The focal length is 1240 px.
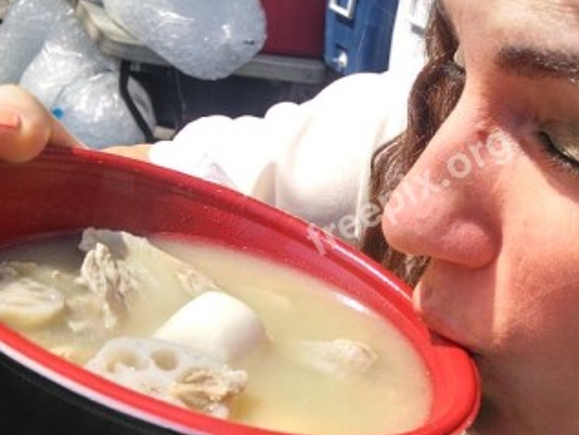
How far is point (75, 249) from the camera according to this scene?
4.02ft

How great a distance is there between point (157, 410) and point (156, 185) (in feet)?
1.57

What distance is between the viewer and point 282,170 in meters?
1.53

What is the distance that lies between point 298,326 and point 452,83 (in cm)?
32

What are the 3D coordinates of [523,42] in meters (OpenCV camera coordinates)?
(0.18, -0.13, 0.93)

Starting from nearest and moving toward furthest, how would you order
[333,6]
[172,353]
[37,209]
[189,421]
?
[189,421] < [172,353] < [37,209] < [333,6]

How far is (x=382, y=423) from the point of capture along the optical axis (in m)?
1.05

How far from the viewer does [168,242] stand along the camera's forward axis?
4.18 feet

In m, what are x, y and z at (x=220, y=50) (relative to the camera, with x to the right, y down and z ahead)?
(-0.27, -0.67, 5.07)

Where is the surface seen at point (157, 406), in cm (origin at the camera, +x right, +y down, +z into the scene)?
(-8, 12, 81)

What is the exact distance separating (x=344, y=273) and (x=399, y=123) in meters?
0.35

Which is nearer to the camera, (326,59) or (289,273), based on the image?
(289,273)

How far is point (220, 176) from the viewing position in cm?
154

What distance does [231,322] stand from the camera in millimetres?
1088

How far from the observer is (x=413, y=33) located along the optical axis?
164 inches

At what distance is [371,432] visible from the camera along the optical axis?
3.36 ft

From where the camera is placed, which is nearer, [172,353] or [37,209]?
[172,353]

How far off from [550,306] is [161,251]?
42 centimetres

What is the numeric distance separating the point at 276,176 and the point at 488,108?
574 mm

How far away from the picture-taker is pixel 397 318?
3.81 ft

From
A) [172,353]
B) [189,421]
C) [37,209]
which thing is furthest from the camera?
[37,209]

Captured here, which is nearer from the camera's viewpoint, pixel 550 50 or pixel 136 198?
pixel 550 50

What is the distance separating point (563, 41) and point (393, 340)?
362 mm
